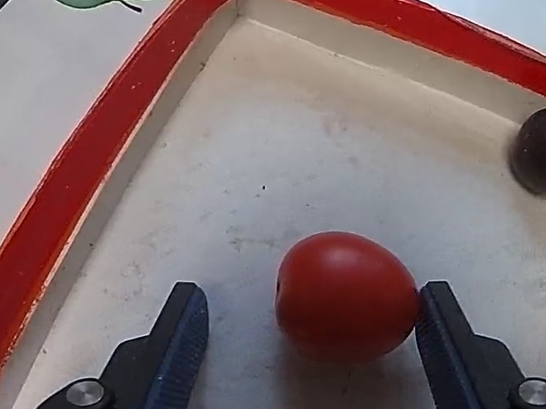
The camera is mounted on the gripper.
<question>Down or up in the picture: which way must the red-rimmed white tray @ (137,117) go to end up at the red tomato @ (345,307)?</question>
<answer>Down</answer>
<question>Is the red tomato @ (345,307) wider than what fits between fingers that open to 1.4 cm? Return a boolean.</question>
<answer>True</answer>
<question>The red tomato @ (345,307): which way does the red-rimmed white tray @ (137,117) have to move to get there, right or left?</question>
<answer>Right</answer>
